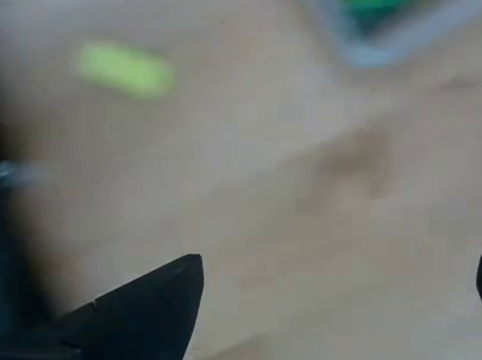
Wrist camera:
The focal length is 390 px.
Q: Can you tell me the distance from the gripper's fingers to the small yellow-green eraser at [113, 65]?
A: Roughly 20.8cm.
